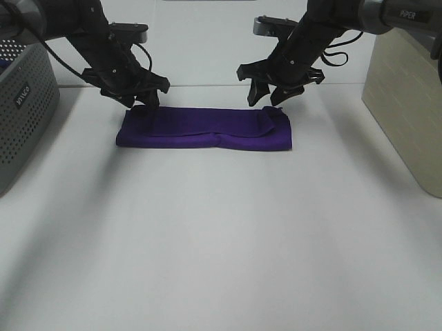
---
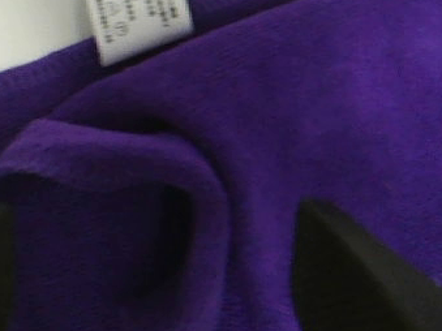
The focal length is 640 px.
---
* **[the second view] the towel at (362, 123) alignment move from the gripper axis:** Right by 6 centimeters / up by 0 centimeters
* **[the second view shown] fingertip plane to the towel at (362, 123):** 5 centimeters
